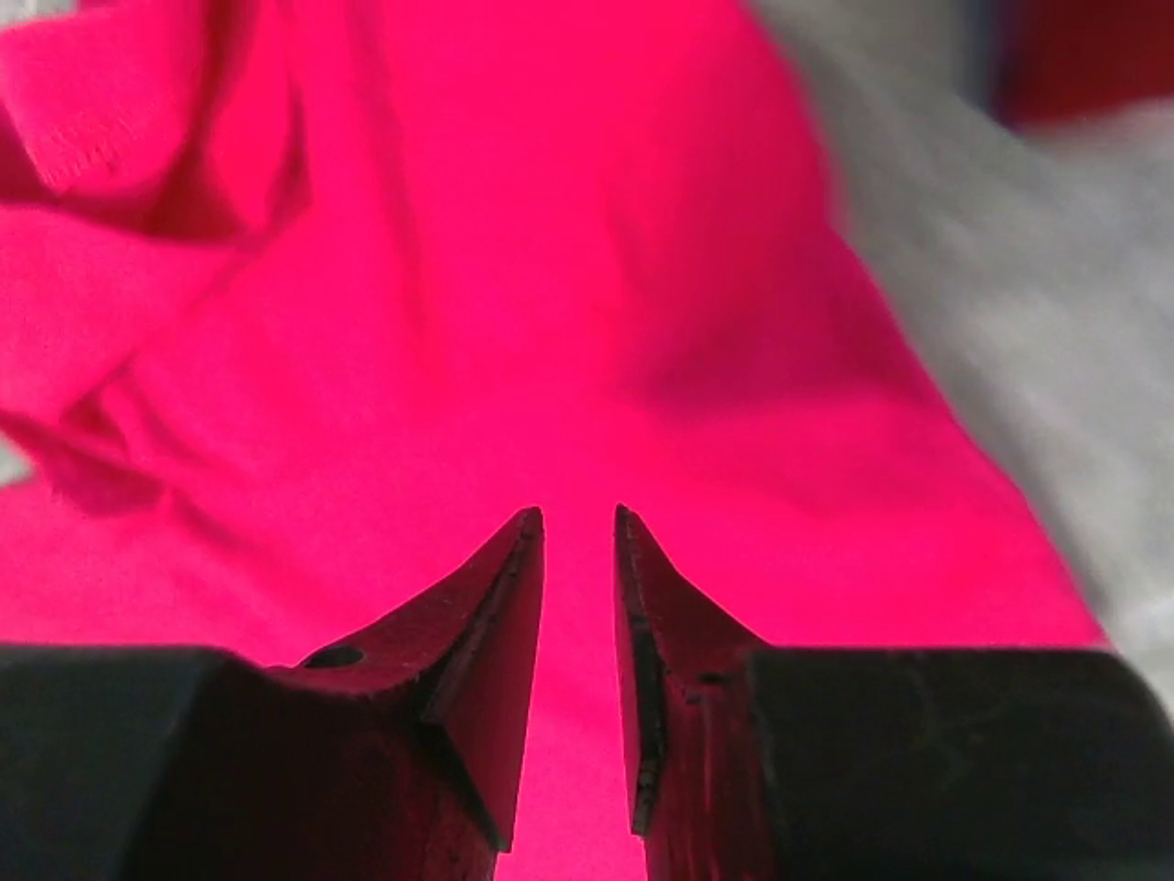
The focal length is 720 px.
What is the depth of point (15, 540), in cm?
21.6
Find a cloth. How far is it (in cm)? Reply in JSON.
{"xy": [373, 276], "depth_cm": 15.2}
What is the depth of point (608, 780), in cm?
24.2
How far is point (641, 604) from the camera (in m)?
0.095
